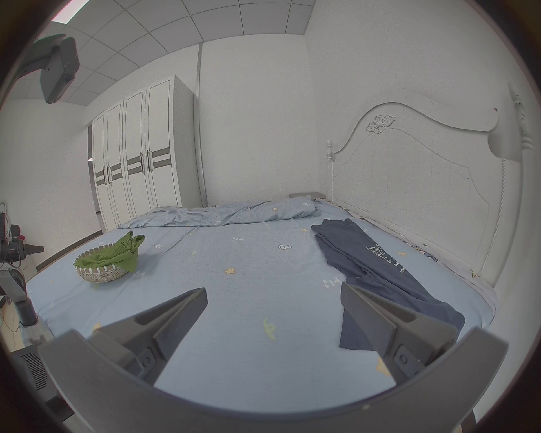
Q1. Can you tell how far pixel (223, 215) is from the camera? A rough figure will do. Write numbers in words.
A1. ninety-two centimetres

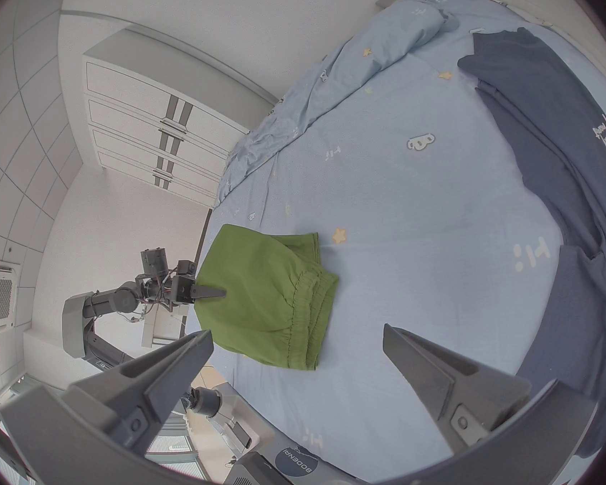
Q2. Can you tell how far pixel (214, 146) is from the camera? A rough figure will do. Write numbers in words.
A2. one hundred forty centimetres

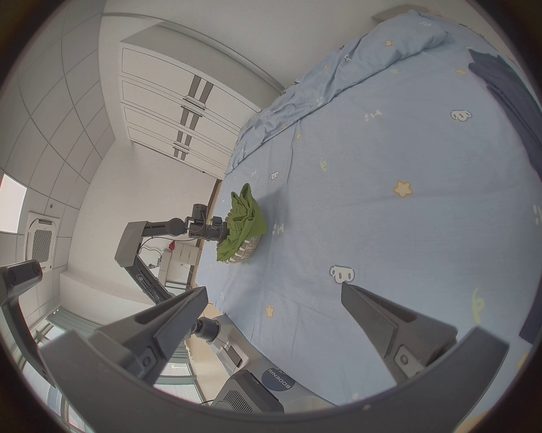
Q3. Can you tell how far pixel (246, 244) is from the camera? A rough figure will do. Write numbers in words.
A3. forty-four centimetres

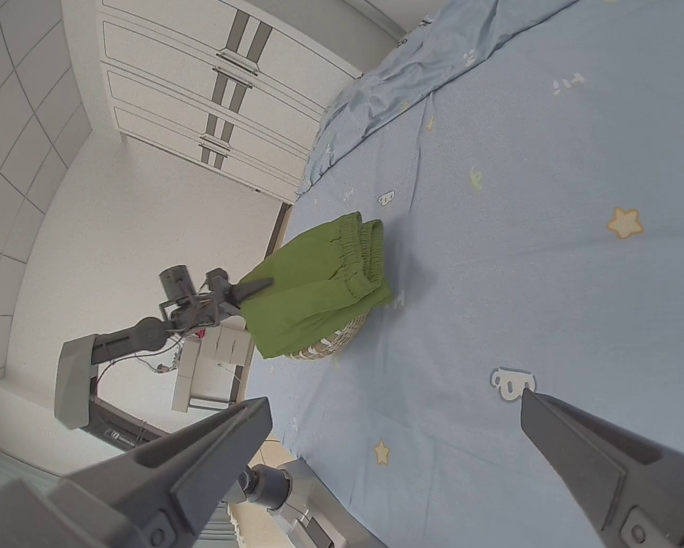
Q4. Can you tell how far pixel (394, 287) is from the camera? A rough figure will do. Write numbers in words.
A4. forty-six centimetres

